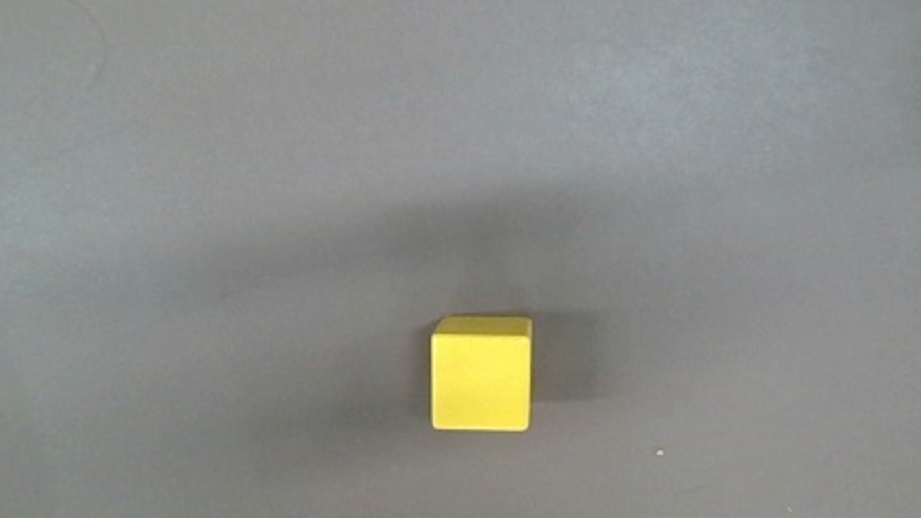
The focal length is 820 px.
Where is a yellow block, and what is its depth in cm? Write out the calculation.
Location: (482, 373)
Endpoints: (481, 316), (481, 430)
Apparent size = 430 - 316 = 114 px
Physical size: about 6.0 cm
Distance from the camera = focal length * physical size / apparent size = 820 * 6.0 / 114 = 43.2 cm
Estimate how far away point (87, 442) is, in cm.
47.3
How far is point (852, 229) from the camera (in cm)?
44.3
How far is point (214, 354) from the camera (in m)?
0.46
